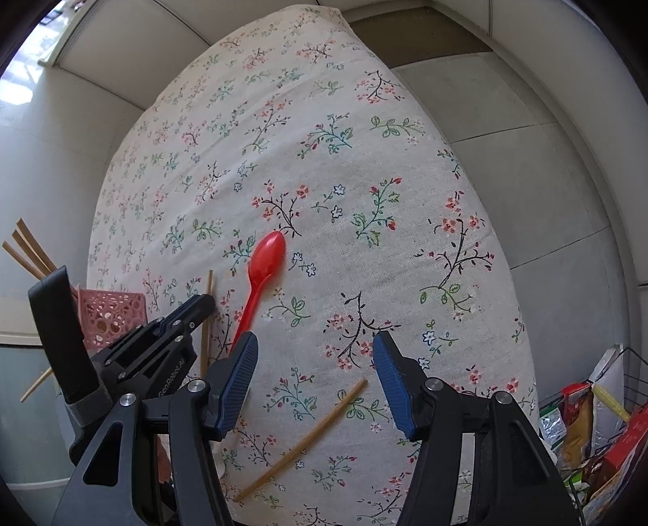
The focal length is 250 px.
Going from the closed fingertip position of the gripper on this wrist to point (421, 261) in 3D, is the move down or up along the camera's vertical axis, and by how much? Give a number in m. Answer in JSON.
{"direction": "up", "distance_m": 0.044}

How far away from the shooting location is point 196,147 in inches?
10.59

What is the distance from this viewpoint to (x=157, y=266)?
264 millimetres

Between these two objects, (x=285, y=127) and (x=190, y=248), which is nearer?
(x=285, y=127)

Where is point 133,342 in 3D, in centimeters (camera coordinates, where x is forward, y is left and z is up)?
(15.7, 15.0, -5.6)

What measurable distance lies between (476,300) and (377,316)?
0.228 feet

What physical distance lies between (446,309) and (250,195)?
188 millimetres

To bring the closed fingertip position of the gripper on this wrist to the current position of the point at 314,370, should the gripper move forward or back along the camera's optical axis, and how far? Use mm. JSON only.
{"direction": "forward", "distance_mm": 48}

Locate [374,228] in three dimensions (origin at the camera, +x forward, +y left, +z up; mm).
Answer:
(170, -41, 32)

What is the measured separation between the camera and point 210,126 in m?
0.263

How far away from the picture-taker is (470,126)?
0.423m

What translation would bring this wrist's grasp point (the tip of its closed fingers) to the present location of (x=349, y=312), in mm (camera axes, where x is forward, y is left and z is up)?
(42, -22, 9)

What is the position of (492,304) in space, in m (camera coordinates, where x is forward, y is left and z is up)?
(0.134, -0.116, -0.020)

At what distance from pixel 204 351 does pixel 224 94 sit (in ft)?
1.082

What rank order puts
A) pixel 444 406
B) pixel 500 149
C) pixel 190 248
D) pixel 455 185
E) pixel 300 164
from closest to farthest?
pixel 444 406
pixel 455 185
pixel 300 164
pixel 190 248
pixel 500 149

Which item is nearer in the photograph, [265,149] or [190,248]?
[265,149]

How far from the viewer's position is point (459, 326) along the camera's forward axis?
0.465 feet

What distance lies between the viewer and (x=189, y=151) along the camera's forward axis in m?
0.274

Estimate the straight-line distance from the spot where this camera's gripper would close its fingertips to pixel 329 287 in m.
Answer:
0.057

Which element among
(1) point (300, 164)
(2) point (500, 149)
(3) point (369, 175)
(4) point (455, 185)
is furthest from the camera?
(2) point (500, 149)

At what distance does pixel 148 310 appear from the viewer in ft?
0.875

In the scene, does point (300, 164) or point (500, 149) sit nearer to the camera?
point (300, 164)

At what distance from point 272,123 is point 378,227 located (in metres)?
0.159

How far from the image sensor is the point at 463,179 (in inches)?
5.99

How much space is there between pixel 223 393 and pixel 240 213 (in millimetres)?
179

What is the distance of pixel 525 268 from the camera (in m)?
0.368

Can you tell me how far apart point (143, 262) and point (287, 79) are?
298 millimetres
